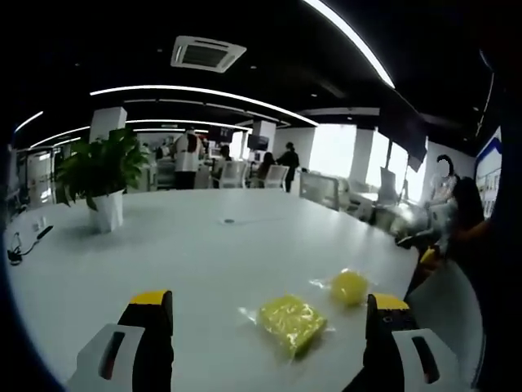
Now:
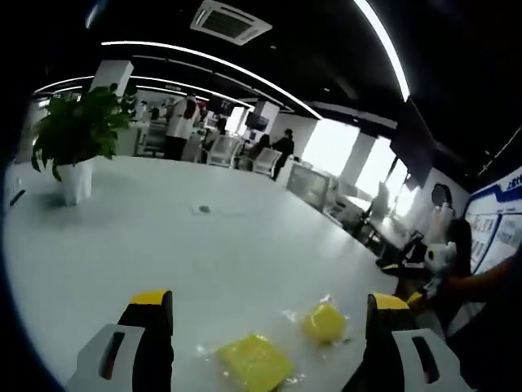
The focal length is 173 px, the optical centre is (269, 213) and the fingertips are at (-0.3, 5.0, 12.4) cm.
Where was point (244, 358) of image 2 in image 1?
[283, 313]
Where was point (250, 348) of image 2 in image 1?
[287, 304]
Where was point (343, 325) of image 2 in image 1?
[365, 286]
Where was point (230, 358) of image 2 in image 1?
[270, 312]
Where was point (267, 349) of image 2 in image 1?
[301, 305]
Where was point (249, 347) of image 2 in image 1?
[286, 303]
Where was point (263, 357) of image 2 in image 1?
[299, 311]
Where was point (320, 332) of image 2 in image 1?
[347, 295]
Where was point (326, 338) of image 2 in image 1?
[353, 301]
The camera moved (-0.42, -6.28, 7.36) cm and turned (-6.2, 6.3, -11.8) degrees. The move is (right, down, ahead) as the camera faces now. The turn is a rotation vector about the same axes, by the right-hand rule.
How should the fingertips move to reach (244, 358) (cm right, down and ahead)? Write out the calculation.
Same point in image 1: (283, 313)
Lens distortion: too large to triangulate
Estimated depth: about 15.9 cm
Right of the camera: about -3.2 cm
Down from the camera: about 18.3 cm
Offset = (right, down, depth) - fingertips = (-3.2, 18.3, 15.9) - (-0.3, 5.0, 12.4) = (-2.9, 13.3, 3.5) cm
Between the fingers? no
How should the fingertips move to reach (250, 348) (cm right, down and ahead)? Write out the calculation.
Same point in image 1: (287, 304)
Lens distortion: too large to triangulate
Estimated depth: about 17.7 cm
Right of the camera: about -2.5 cm
Down from the camera: about 17.8 cm
Offset = (right, down, depth) - fingertips = (-2.5, 17.8, 17.7) - (-0.3, 5.0, 12.4) = (-2.2, 12.8, 5.3) cm
Between the fingers? no
